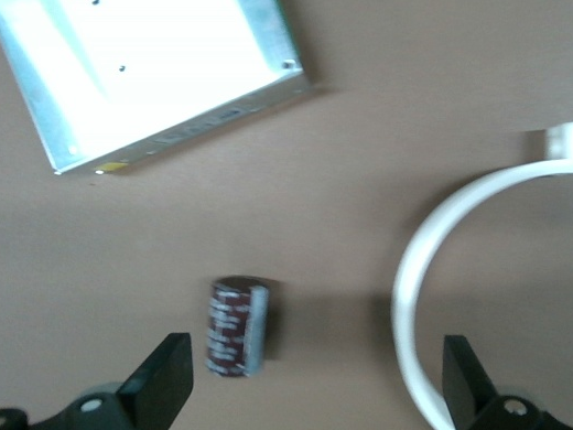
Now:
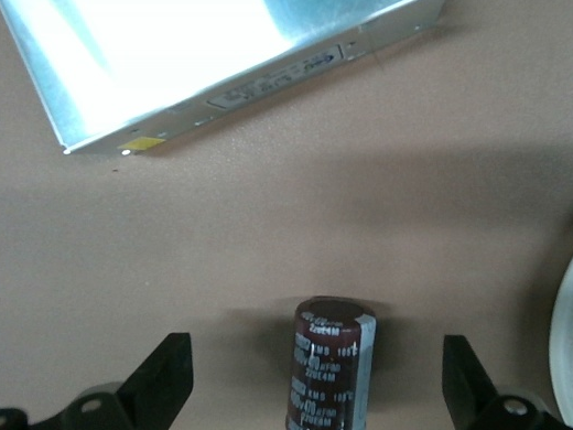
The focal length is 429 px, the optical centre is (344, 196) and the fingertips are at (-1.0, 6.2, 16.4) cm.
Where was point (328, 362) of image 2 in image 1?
[230, 316]
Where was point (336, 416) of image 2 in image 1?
[236, 353]
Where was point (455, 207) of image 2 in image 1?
[326, 214]
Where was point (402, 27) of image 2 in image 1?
[285, 92]
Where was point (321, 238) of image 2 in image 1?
[235, 234]
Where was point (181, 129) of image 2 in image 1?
[138, 157]
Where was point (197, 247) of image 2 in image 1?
[150, 240]
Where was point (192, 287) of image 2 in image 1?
[146, 269]
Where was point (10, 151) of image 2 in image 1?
[16, 170]
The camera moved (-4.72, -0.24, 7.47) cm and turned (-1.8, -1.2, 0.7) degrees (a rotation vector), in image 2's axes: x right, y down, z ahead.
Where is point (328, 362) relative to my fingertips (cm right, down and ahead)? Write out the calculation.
In image 1: (230, 316)
Lens distortion: small
Without the rotation = (230, 316) rotated by (1.8, 1.2, -0.7) degrees = (242, 302)
Disparity in x = 242 − 328 = -86 px
Pixels from centre = 242 − 344 = -102 px
Depth = (focal length × move right − pixels from centre × move ahead) / disparity = (429 × (-4.72) − (-102) × 7.47) / (-86) = (-2024.88 − (-761.94)) / (-86) = -1262.94 / (-86) = 14.7 cm
Right of the camera = (x − centre x) × depth / focal length = (328 − 344) × 14.7 / 429 = -0.5 cm
Down from the camera = (y − centre y) × depth / focal length = (362 − 196) × 14.7 / 429 = 5.7 cm
Offset = (right, down, depth) − fingertips = (-0.5, 5.7, 14.7) − (-1.0, 6.2, 16.4) = (0.5, -0.5, -1.7) cm
Would closing now pinch that exact spot? yes
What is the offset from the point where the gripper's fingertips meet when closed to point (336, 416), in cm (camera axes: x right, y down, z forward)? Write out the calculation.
In image 1: (236, 353)
Lens distortion: small
Without the rotation = (236, 353) rotated by (1.8, 1.2, -0.7) degrees = (248, 338)
Disparity in x = 248 − 336 = -88 px
Pixels from centre = 248 − 344 = -96 px
Depth = (focal length × move right − pixels from centre × move ahead) / disparity = (429 × (-4.72) − (-96) × 7.47) / (-88) = (-2024.88 − (-717.12)) / (-88) = -1307.76 / (-88) = 14.9 cm
Right of the camera = (x − centre x) × depth / focal length = (336 − 344) × 14.9 / 429 = -0.3 cm
Down from the camera = (y − centre y) × depth / focal length = (416 − 196) × 14.9 / 429 = 7.6 cm
Offset = (right, down, depth) − fingertips = (-0.3, 7.6, 14.9) − (-1.0, 6.2, 16.4) = (0.7, 1.4, -1.5) cm
Would closing now pinch that exact spot? maybe
